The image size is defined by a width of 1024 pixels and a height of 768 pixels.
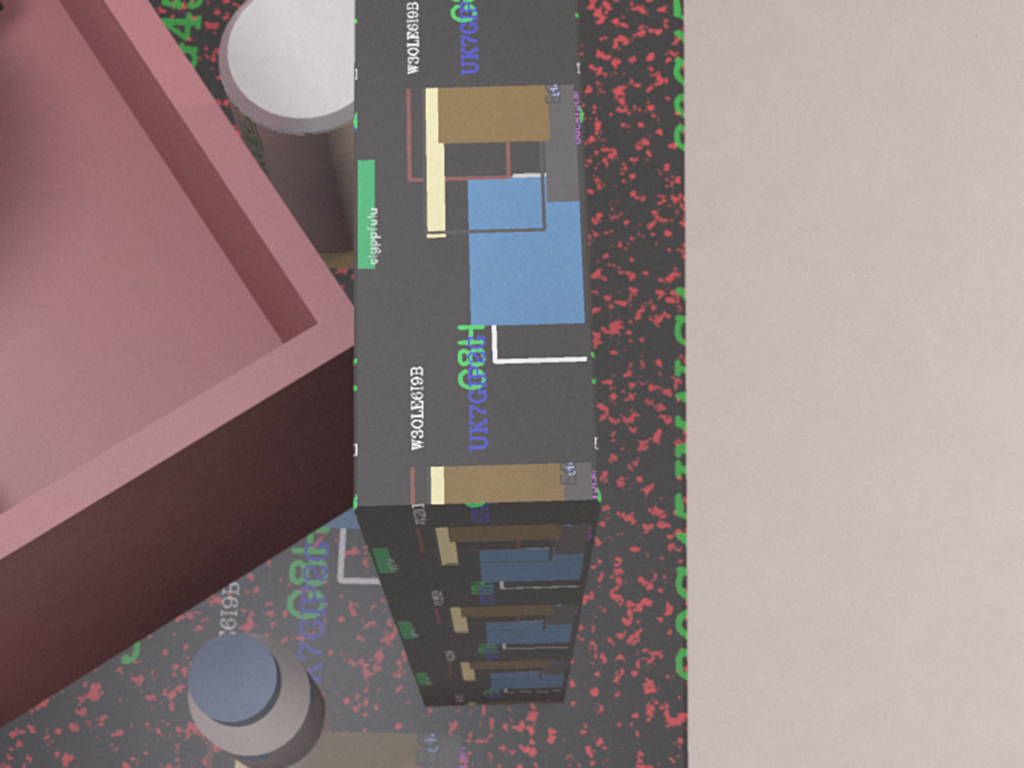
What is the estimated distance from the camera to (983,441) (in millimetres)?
1499

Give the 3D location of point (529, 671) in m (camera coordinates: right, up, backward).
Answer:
(0.006, -0.102, -0.604)

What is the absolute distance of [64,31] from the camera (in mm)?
776

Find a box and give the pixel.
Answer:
(474,340)

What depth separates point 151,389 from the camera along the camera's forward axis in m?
0.72

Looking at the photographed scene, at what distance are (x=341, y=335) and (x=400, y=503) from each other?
0.18 meters

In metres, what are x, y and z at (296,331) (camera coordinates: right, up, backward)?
(-0.081, 0.020, -0.639)

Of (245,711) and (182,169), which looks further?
(182,169)

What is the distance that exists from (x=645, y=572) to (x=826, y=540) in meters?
0.80

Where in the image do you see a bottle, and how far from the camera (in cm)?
[257,701], 57.3 cm

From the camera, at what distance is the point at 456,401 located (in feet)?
1.28

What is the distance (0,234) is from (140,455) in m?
0.25

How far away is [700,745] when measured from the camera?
55.72 inches

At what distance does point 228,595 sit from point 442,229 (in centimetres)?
33.2

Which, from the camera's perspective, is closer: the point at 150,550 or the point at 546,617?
the point at 546,617

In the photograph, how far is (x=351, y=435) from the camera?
0.63 m

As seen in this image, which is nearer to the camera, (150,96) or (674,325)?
(150,96)

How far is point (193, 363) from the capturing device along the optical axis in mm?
725

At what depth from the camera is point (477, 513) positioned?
0.39 metres
